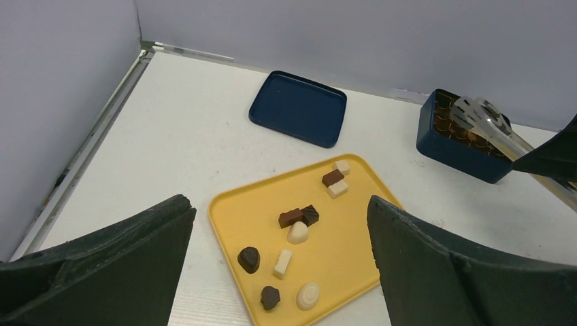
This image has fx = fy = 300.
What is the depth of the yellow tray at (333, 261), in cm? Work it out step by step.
Physical span ≈ 22.3 cm
Edge pixels: (288, 172), (344, 304)
Apparent span = √((344 - 288)² + (304 - 172)²) = 143 px
Distance from the camera = focal length × physical span / apparent span = 300 × 22.3 / 143 = 46.8 cm
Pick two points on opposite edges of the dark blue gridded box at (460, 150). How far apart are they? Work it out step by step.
Physical span ≈ 20.8 cm
Edge pixels: (424, 105), (484, 181)
Apparent span = √((484 - 424)² + (181 - 105)²) = 97 px
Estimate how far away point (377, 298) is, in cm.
41.5
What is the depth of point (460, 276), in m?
0.07
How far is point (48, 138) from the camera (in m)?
0.44
